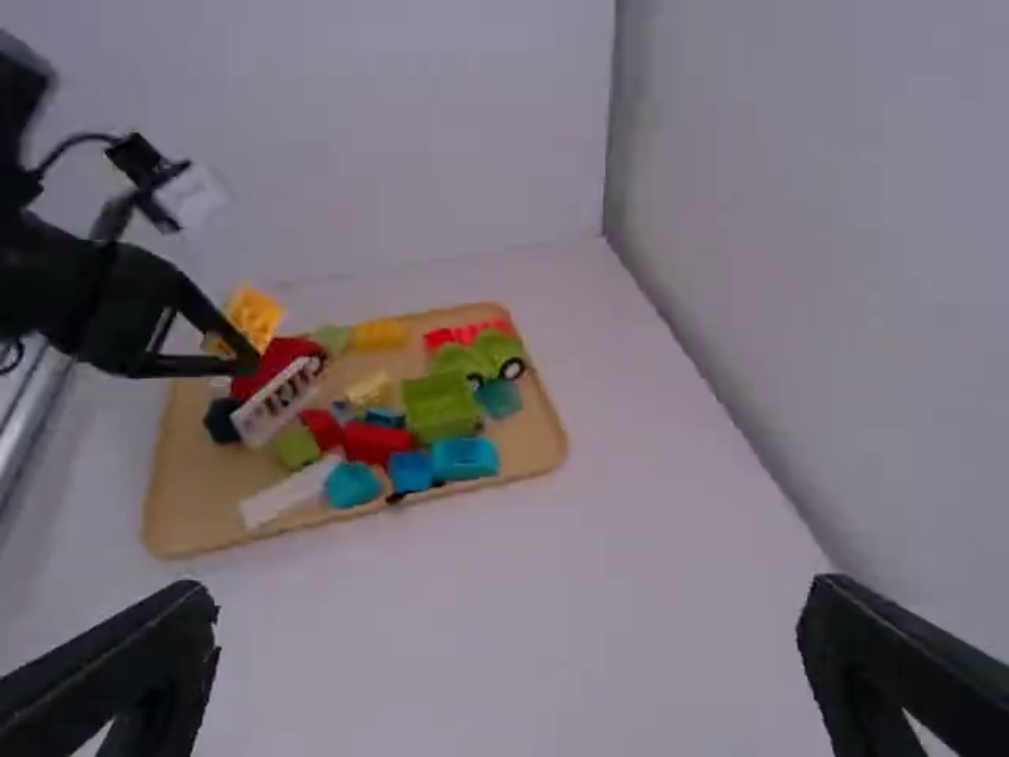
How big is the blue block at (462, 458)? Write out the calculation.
Actual size ≈ 5.7 cm
Edges: (432, 458), (497, 458)
Size in the image = 497 - 432 = 65 px
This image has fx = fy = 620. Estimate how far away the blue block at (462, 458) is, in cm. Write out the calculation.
Depth = focal length × actual size / size in the image = 620 × 5.7 / 65 = 54.4 cm
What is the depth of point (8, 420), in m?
0.589
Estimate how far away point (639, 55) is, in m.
0.712
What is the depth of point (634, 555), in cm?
50.0
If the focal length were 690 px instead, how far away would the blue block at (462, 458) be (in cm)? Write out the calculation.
Depth = focal length × actual size / size in the image = 690 × 5.7 / 65 = 60.5 cm
